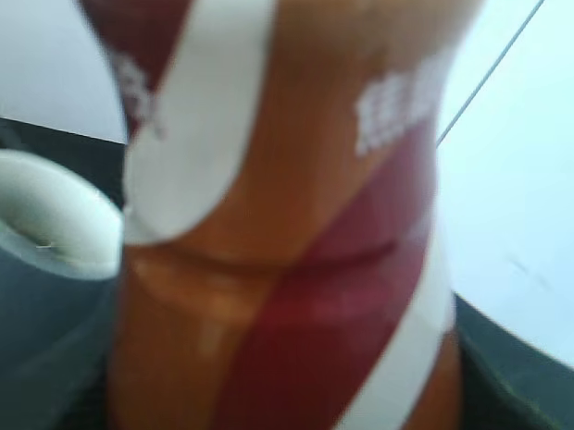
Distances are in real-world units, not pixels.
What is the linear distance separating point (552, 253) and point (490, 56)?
0.17 m

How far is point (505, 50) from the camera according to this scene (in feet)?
1.16

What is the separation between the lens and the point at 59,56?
538mm

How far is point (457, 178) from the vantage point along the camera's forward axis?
15.33 inches

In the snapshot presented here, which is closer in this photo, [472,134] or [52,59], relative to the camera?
[472,134]

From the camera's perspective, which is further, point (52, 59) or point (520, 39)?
point (52, 59)

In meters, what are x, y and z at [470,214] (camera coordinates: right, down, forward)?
(0.157, -0.001, 0.390)

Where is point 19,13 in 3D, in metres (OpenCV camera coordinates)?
(-0.304, -0.230, 0.515)

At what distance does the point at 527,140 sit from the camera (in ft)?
1.18

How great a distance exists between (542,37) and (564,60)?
0.079ft

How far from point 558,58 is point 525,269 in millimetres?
167

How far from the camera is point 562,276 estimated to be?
36.6 centimetres

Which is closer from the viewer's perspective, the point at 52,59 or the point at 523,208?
the point at 523,208

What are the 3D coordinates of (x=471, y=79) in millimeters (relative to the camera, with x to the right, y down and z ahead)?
(150, -111, 367)

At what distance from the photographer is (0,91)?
55.3cm

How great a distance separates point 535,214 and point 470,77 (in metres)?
0.12

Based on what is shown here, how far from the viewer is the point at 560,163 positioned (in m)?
0.35

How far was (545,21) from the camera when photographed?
1.114 feet

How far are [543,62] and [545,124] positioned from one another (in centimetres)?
4.7

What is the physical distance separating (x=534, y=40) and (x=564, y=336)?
9.28 inches

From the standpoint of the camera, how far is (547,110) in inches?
13.78
